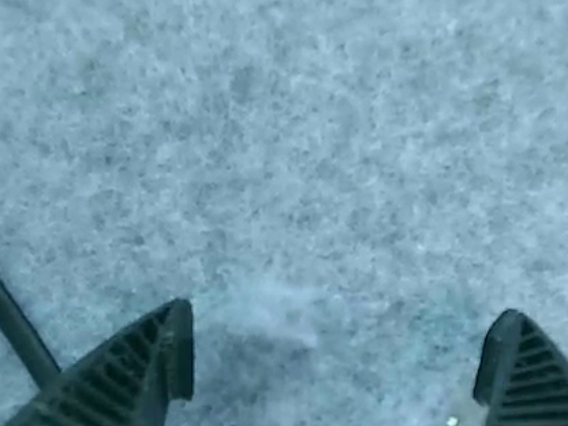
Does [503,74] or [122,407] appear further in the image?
[503,74]

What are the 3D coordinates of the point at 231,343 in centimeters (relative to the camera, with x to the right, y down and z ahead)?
(-1.1, 2.6, 12.4)

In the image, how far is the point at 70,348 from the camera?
4.82 inches

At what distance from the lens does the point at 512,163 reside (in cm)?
12.6

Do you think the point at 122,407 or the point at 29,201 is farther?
the point at 29,201

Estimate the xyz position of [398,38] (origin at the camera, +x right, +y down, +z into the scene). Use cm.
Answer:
(2.3, -3.5, 12.4)

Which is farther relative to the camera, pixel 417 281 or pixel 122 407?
pixel 417 281

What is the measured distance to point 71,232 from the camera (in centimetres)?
12.2

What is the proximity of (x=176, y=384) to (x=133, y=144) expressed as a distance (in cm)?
4.8

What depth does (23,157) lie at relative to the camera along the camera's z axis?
0.397 feet

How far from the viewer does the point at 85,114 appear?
12.1 centimetres

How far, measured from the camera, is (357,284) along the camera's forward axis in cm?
12.5

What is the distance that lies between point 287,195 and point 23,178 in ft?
0.174

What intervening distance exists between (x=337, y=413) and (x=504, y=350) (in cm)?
3.6

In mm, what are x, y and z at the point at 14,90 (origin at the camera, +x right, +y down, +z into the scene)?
(-54, -25, 120)

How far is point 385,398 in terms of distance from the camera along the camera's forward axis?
126 millimetres

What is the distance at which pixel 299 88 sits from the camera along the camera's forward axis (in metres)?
0.123

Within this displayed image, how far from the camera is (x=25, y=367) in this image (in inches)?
4.81

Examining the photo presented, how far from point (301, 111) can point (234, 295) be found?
39 mm

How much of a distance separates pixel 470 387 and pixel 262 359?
4.2 centimetres

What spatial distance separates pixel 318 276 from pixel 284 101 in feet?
0.117
